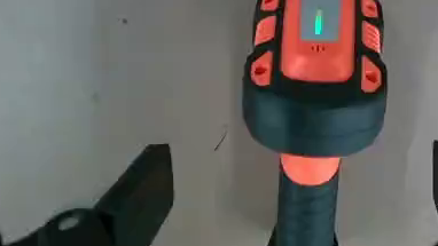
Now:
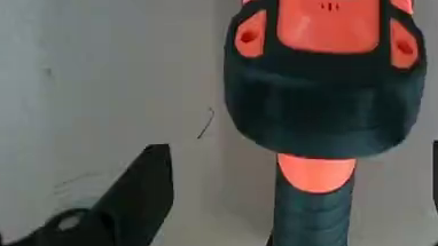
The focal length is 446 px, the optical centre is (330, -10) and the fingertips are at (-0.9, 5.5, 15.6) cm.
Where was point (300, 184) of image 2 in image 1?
[299, 179]
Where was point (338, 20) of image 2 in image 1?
[324, 58]
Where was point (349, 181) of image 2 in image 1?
[335, 175]
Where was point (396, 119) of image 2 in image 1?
[366, 128]
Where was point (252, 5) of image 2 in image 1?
[262, 46]
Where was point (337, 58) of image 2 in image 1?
[323, 86]
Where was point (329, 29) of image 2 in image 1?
[317, 64]
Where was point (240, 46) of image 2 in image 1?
[254, 77]
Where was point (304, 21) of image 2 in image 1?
[299, 59]
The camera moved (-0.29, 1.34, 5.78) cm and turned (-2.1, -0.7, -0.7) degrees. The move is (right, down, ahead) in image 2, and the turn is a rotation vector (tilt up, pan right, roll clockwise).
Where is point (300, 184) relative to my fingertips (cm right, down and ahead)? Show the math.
Same point in image 1: (299, 179)
Lens distortion: small
Corrected for the turn = (299, 179) rotated by (2.1, 0.7, 0.7) degrees = (303, 160)
Parallax in y = 160 - 184 = -24 px
Pixels from centre = 160 - (-10) = 170 px
Depth = (focal length * move down - pixels from centre * move ahead) / parallax = (446 * 1.34 - 170 * 5.78) / (-24) = (597.64 - 982.6) / (-24) = -384.96 / (-24) = 16.0 cm
Right of the camera = (x - centre x) * depth / focal length = (300 - 330) * 16.0 / 446 = -1.1 cm
Down from the camera = (y - centre y) * depth / focal length = (184 - (-10)) * 16.0 / 446 = 7.0 cm
Offset = (right, down, depth) - fingertips = (-1.1, 7.0, 16.0) - (-0.9, 5.5, 15.6) = (-0.2, 1.5, 0.4) cm
Would closing now pinch that exact spot? maybe
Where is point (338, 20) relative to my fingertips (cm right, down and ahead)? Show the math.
Same point in image 1: (324, 58)
Lens distortion: small
Corrected for the turn = (324, 58) rotated by (2.1, 0.7, 0.7) degrees = (329, 41)
Parallax in y = 41 - 20 = 21 px
Pixels from centre = 41 - (-10) = 51 px
Depth = (focal length * move down - pixels from centre * move ahead) / parallax = (446 * 1.34 - 51 * 5.78) / 21 = (597.64 - 294.78) / 21 = 302.86 / 21 = 14.4 cm
Right of the camera = (x - centre x) * depth / focal length = (338 - 330) * 14.4 / 446 = 0.3 cm
Down from the camera = (y - centre y) * depth / focal length = (20 - (-10)) * 14.4 / 446 = 1.0 cm
Offset = (right, down, depth) - fingertips = (0.3, 1.0, 14.4) - (-0.9, 5.5, 15.6) = (1.2, -4.5, -1.2) cm
Would closing now pinch that exact spot? no
